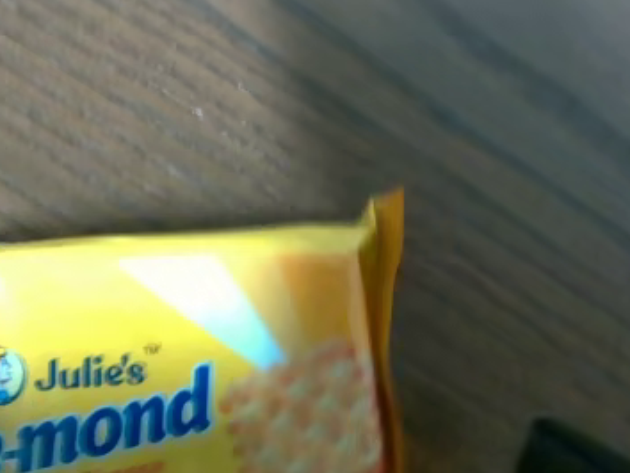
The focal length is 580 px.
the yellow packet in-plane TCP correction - Left: 1 cm; up: 1 cm
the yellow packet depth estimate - 9 cm
